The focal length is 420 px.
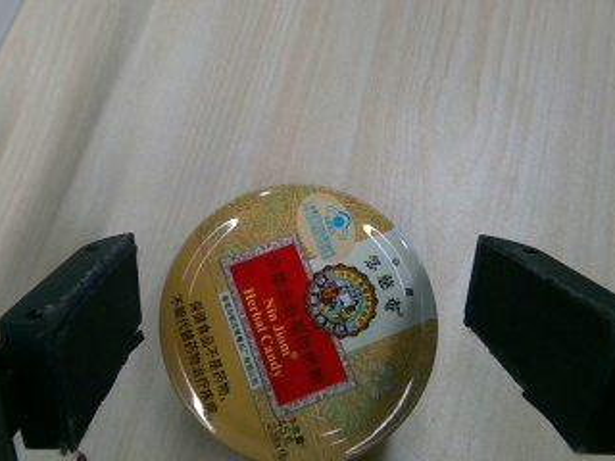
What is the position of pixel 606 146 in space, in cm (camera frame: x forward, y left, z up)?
(15.4, -10.3, 2.9)

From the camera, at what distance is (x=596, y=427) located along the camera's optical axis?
0.07 m

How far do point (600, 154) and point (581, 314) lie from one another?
10.7 cm

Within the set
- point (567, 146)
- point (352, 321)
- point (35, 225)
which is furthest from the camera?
point (567, 146)

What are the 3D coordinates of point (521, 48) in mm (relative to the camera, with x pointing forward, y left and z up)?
(161, -78, 67)

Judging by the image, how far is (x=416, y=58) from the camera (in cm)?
15.5

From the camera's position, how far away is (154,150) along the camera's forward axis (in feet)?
0.45

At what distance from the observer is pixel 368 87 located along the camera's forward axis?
0.495ft

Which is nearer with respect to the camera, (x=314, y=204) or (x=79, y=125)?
(x=314, y=204)

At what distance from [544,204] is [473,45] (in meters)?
0.06

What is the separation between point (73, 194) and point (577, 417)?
14.1 centimetres

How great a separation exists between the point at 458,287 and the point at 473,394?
0.105 feet

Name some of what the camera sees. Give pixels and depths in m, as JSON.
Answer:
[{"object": "round gold candy tin", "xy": [300, 317], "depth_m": 0.105}]

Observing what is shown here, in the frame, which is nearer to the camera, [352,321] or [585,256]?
[352,321]

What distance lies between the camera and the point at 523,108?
0.15m

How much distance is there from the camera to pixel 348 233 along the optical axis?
0.11m

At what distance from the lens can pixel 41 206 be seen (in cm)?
12.8

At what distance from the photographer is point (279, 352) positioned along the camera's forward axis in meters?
0.10
